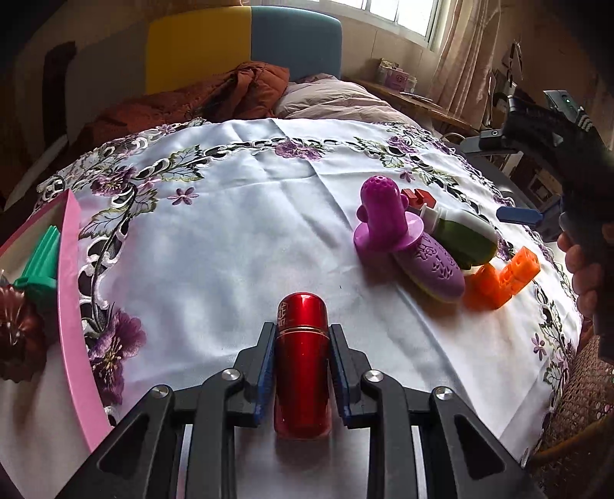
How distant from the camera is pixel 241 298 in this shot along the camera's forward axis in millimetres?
133

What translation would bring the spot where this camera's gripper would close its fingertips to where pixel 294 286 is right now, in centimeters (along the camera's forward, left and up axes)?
(1.3, 0.4, 2.4)

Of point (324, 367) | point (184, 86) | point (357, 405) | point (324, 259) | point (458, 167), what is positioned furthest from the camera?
point (184, 86)

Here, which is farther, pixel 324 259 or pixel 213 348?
pixel 324 259

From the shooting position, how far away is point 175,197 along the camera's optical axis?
17.8 centimetres

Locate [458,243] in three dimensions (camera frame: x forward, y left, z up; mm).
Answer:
(154, -122, 19)

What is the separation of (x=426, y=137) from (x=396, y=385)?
1.803ft

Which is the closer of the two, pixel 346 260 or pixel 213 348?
pixel 213 348

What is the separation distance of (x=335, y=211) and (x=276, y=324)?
0.114 m

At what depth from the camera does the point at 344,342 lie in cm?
9.8

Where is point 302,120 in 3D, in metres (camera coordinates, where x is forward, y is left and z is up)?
(0.348, -0.002, 0.253)

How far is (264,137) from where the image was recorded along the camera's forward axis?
10.93 inches

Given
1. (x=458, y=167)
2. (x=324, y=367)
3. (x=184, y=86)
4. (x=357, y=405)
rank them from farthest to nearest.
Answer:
(x=184, y=86) → (x=458, y=167) → (x=324, y=367) → (x=357, y=405)

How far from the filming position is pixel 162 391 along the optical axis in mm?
62

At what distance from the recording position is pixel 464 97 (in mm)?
947

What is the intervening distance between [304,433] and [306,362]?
0.101 ft

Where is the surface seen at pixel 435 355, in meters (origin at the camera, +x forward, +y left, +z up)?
(0.123, -0.083, -0.054)

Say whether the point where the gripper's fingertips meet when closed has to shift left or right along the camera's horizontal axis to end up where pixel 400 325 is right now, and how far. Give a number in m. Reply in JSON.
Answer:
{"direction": "right", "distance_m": 0.062}

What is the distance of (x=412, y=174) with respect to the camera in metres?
0.276

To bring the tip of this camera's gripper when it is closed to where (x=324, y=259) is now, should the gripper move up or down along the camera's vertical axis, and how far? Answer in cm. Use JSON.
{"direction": "up", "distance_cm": 4.1}

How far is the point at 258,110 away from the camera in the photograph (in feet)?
1.523

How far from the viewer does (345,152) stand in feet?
0.917

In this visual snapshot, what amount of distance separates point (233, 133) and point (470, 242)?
31.1 cm

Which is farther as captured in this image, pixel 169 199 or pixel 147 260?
pixel 169 199

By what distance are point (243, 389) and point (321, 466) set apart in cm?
6.0

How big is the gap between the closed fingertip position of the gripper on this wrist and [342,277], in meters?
0.045

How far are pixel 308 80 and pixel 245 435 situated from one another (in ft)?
3.102
